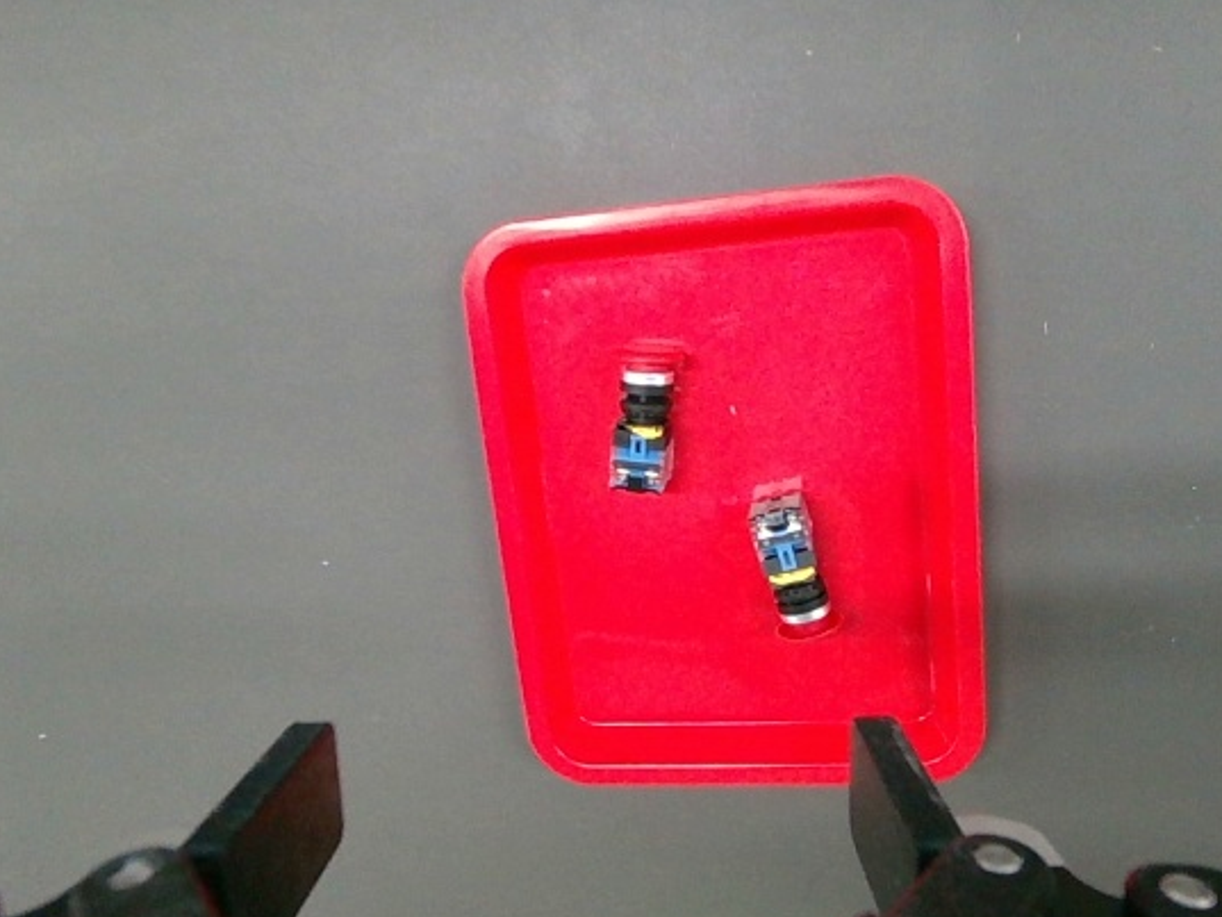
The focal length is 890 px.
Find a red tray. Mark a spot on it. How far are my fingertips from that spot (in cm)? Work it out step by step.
Where the fingertips would meet: at (597, 777), depth ~ 16.4 cm
Red tray: at (815, 303), depth ~ 47.7 cm
Ahead = object depth - fingertip depth = 47.7 - 16.4 = 31.3 cm
Right of the fingertips ~ 9.8 cm
Down from the fingertips ~ -13.8 cm
Total distance = sqrt(ahead**2 + right**2 + down**2) = sqrt(31.3**2 + 9.8**2 + (-13.8)**2) = 35.6 cm
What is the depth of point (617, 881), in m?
0.573
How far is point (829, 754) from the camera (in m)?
0.514
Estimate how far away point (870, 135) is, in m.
0.456
